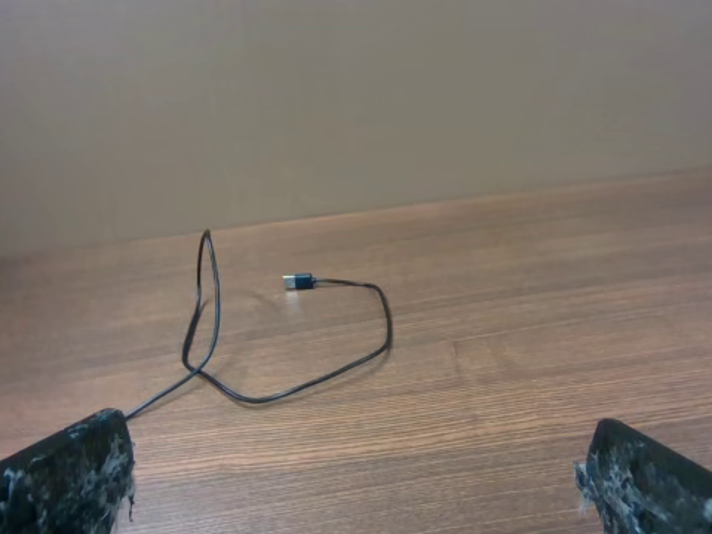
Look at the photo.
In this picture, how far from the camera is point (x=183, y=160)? 23.7 inches
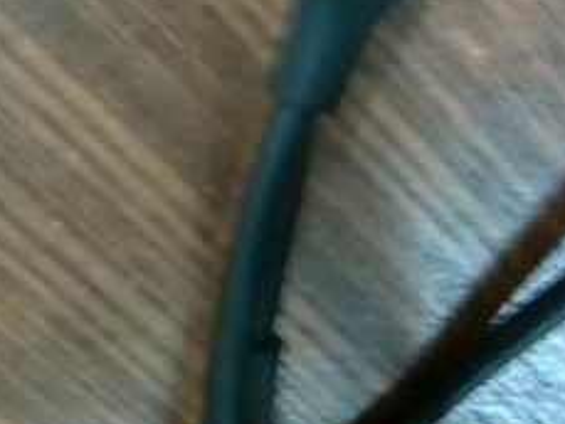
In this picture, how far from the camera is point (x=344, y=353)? 3.6 inches
